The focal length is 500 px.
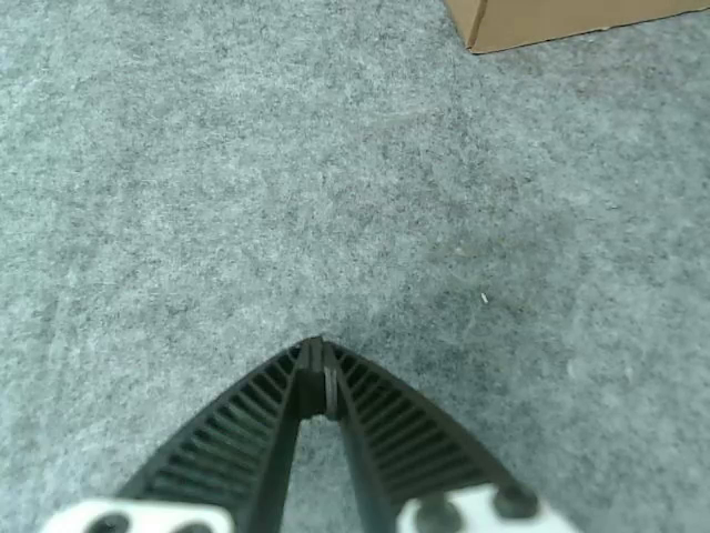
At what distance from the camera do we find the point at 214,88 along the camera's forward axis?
210 mm

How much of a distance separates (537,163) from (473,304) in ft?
0.222

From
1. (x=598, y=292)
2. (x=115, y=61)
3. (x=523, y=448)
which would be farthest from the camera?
(x=115, y=61)

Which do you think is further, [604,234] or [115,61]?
[115,61]

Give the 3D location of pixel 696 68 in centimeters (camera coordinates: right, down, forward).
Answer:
(15.5, -9.0, 22.6)

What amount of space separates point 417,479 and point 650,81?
217mm

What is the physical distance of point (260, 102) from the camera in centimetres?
20.9

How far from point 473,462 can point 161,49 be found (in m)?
0.210

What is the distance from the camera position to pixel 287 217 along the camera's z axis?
0.621 feet

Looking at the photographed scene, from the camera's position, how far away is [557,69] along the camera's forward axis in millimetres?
222

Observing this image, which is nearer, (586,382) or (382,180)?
(586,382)

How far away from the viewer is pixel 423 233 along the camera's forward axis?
0.189m

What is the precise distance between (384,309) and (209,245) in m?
0.068

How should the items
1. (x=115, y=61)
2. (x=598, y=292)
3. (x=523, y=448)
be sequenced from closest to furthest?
(x=523, y=448) → (x=598, y=292) → (x=115, y=61)

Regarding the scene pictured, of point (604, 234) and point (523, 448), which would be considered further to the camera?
point (604, 234)

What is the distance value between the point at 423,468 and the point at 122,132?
177 millimetres

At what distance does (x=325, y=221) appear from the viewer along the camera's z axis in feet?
0.620

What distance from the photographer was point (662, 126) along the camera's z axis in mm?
212

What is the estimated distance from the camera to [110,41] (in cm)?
21.7

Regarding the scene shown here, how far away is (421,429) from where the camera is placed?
96mm

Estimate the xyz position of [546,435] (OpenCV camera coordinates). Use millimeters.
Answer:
(62, 55, 163)

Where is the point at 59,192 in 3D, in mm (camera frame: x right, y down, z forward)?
(-111, -28, 189)

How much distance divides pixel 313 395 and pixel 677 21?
249 millimetres
